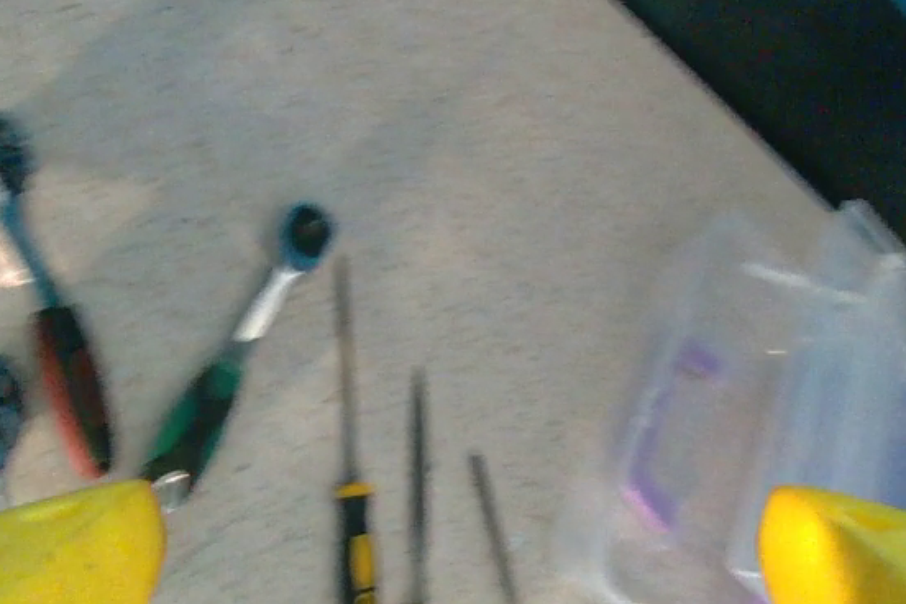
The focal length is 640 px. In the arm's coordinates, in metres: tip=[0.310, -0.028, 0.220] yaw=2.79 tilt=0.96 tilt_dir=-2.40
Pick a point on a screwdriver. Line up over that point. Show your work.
Screwdriver: pixel (356, 571)
Going straight down, the gripper lands at: (179, 510)
Gap right in the image: about 0.075 m
Gap up in the image: about -0.024 m
Image right, in the arm's axes = (cos(yaw), sin(yaw)) = (cos(2.79), sin(2.79)) = (-0.939, 0.344)
Image up, in the arm's axes = (-sin(yaw), cos(yaw)) = (-0.344, -0.939)
Move = gap right * image right + gap up * image up = 0.075 * (-0.939, 0.344) + (-0.024) * (-0.344, -0.939) = (-0.062, 0.048) m
Goal = tip + move = (0.310, -0.028) + (-0.062, 0.048) = (0.248, 0.020) m
Distance to move = sqrt((-0.062)^2 + 0.048^2) = 0.078 m
Lined up before the move (within 0.02 m)? 0.078 >= 0.02, so no
